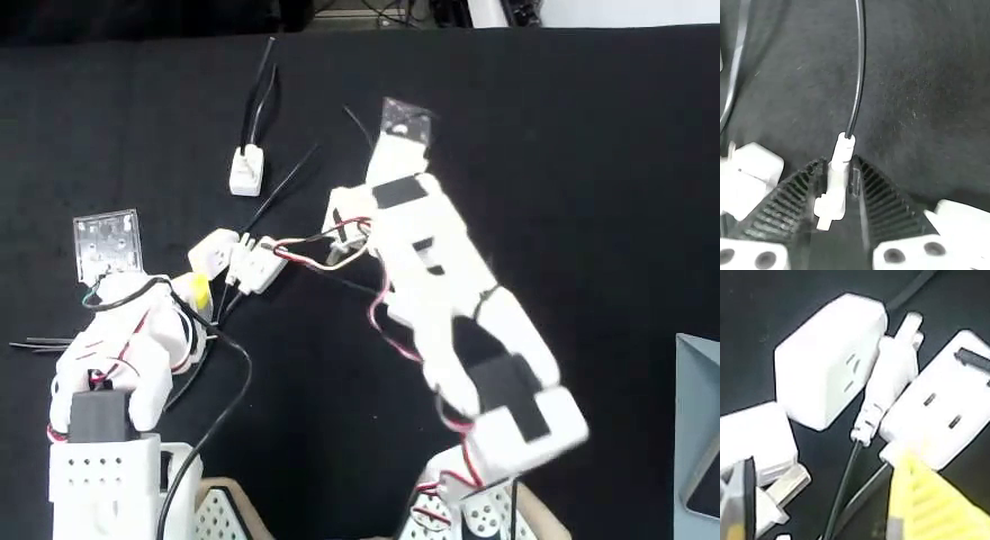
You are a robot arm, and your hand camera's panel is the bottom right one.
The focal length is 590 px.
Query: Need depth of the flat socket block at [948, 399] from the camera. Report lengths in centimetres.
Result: Roughly 22.2 centimetres.
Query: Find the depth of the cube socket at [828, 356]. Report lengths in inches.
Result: It's roughly 7.9 inches from the lens.
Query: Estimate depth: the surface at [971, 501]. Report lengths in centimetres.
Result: Around 23.1 centimetres.
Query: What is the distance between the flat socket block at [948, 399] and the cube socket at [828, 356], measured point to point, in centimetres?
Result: That's roughly 5.0 centimetres.
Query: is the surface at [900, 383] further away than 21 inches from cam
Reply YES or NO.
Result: NO
